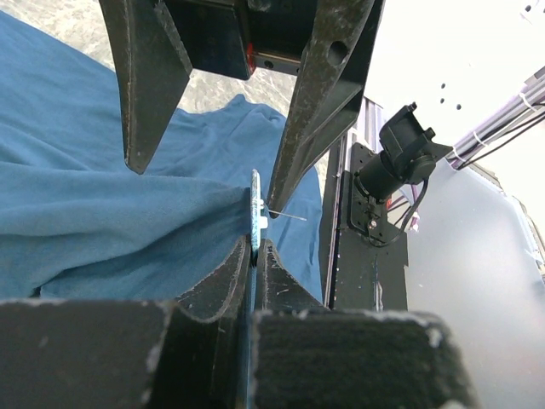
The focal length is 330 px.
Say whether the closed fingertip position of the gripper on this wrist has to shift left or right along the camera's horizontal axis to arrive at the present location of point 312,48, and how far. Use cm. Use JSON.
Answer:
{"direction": "right", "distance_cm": 2.2}

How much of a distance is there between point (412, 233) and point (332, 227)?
0.162m

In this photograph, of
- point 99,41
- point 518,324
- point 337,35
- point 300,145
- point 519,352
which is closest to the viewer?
point 337,35

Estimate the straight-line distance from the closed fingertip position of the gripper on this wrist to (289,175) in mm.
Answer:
35

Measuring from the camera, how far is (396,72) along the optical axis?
694 mm

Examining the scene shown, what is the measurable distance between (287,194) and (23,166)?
258 millimetres

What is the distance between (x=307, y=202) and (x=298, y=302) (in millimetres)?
366

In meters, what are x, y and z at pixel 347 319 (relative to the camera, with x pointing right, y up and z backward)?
(0.008, -0.011, -0.033)

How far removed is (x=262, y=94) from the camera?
568 mm

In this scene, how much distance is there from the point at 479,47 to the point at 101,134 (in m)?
0.434

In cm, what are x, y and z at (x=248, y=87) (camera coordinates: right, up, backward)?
(-3.9, 20.0, -55.7)

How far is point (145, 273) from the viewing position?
28.5 centimetres

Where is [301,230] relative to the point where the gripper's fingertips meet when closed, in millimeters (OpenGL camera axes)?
(43, -12, -268)

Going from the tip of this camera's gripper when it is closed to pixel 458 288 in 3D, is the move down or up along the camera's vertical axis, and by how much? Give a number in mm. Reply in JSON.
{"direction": "down", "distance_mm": 113}

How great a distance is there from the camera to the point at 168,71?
18.4cm

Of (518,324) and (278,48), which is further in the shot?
(518,324)

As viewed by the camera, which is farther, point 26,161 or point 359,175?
point 359,175

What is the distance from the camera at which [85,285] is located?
0.884ft

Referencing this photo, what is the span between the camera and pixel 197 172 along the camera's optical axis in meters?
0.400

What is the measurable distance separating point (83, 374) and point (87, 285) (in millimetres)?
279

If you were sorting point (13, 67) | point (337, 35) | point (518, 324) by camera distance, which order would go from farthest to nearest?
point (518, 324) > point (13, 67) > point (337, 35)

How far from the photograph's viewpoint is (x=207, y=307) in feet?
0.250

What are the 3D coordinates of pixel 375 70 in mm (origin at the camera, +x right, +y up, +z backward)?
(221, 288, -700)

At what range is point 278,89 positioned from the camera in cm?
60.0

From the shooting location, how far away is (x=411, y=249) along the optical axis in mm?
522

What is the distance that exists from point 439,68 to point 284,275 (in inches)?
16.52

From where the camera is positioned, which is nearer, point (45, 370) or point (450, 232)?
point (45, 370)
